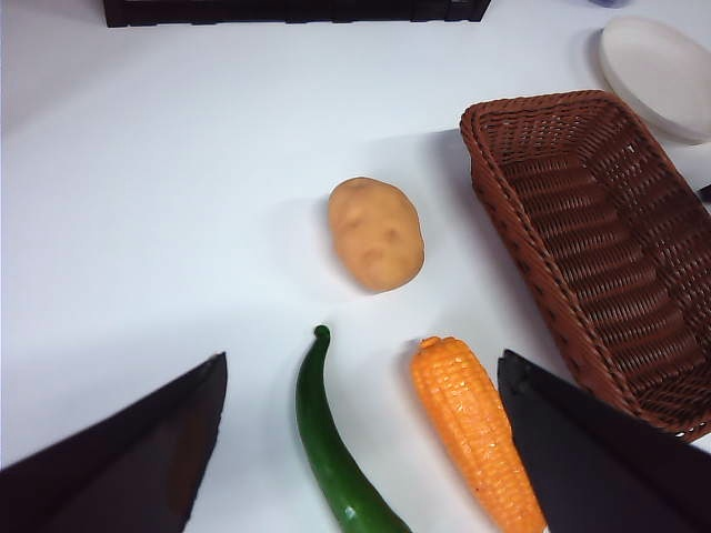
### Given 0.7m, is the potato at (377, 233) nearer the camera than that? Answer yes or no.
yes

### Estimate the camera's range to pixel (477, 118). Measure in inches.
The depth is 16.4in.

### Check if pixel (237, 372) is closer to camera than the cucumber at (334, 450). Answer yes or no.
no

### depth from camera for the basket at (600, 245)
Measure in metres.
It's roughly 0.449m from the lens.

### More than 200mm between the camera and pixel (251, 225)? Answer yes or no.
yes

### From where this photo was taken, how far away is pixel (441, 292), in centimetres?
It's about 41.1cm away.

